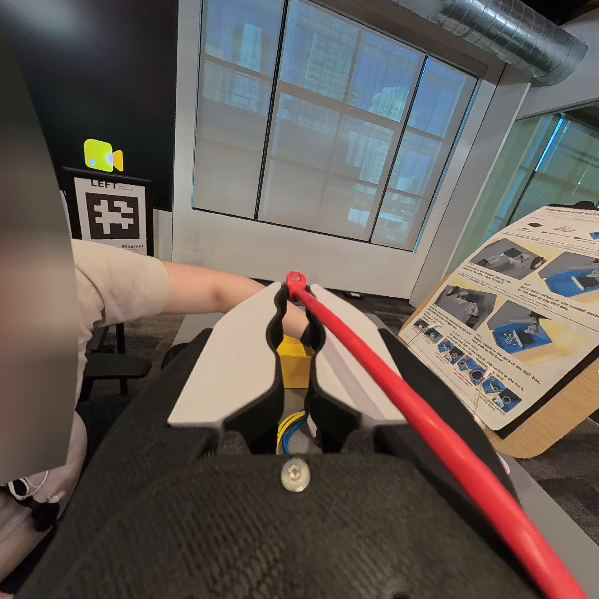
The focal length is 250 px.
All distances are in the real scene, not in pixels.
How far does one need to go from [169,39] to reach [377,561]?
5.793 feet

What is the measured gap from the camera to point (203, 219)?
9.348ft

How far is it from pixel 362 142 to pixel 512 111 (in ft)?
5.101

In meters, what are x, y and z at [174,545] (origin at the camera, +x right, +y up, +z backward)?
(-0.021, -0.041, -0.041)

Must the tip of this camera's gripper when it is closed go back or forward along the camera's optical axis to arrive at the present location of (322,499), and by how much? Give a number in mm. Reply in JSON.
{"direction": "back", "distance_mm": 98}

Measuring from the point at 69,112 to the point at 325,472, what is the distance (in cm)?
183.4

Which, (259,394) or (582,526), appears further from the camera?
(582,526)

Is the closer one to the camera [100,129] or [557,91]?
[100,129]

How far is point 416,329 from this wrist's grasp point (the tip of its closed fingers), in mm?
546

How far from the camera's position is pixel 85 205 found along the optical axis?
80.1 centimetres

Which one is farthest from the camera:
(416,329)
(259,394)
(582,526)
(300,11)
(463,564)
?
(300,11)

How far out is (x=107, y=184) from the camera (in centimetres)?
82.2

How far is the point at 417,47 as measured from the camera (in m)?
2.581

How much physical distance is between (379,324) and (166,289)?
820mm

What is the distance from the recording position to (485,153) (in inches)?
114.58

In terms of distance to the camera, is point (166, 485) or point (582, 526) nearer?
point (166, 485)

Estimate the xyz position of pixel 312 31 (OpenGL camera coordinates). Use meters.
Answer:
(0.128, 2.586, -2.426)

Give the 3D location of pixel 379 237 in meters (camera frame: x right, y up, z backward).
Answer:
(1.099, 0.847, -3.437)

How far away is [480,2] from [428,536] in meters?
3.308

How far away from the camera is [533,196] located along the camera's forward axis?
3.619 meters

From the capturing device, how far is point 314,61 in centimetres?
252.5

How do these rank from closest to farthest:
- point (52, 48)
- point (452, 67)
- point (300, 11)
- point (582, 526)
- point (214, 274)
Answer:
point (214, 274)
point (52, 48)
point (582, 526)
point (300, 11)
point (452, 67)

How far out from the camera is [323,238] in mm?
3219

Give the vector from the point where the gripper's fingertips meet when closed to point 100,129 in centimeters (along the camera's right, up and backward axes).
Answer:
(-97.9, 83.4, -109.4)

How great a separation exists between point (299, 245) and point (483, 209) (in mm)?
2362

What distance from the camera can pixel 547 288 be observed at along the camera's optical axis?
0.424 meters

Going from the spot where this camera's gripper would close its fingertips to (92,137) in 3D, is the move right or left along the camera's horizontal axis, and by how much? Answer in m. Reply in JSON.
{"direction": "left", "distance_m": 1.024}
